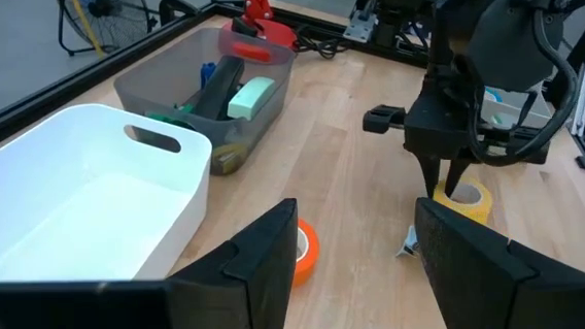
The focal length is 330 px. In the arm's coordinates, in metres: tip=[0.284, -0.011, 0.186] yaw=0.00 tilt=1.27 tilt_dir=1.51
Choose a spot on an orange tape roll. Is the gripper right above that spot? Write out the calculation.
Orange tape roll: at (306, 239)
Going straight down, the gripper lands: below the image
Gap right in the image ≈ 0.006 m
Gap up in the image ≈ 0.114 m
Image right, in the arm's axes = (cos(yaw), sin(yaw)) = (cos(0.00), sin(0.00)) = (1.000, 0.000)
Image up, in the arm's axes = (-sin(yaw), cos(yaw)) = (0.000, 1.000)
Move = gap right * image right + gap up * image up = 0.006 * (1.000, 0.000) + 0.114 * (0.000, 1.000) = (0.006, 0.114) m
Target = tip + move = (0.284, -0.011) + (0.006, 0.114) = (0.290, 0.103) m
Length of the move = sqrt(0.006^2 + 0.114^2) = 0.114 m
Lined up (within 0.02 m)? 0.114 >= 0.02, so no
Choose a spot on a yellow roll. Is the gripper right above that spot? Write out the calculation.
Yellow roll: at (471, 194)
Going straight down, the gripper lands: below the image
Gap right in the image ≈ 0.189 m
Gap up in the image ≈ 0.194 m
Image right, in the arm's axes = (cos(yaw), sin(yaw)) = (cos(0.00), sin(0.00)) = (1.000, 0.000)
Image up, in the arm's axes = (-sin(yaw), cos(yaw)) = (0.000, 1.000)
Move = gap right * image right + gap up * image up = 0.189 * (1.000, 0.000) + 0.194 * (0.000, 1.000) = (0.189, 0.194) m
Target = tip + move = (0.284, -0.011) + (0.189, 0.194) = (0.473, 0.183) m
Length of the move = sqrt(0.189^2 + 0.194^2) = 0.271 m
Lined up (within 0.02 m)? 0.271 >= 0.02, so no
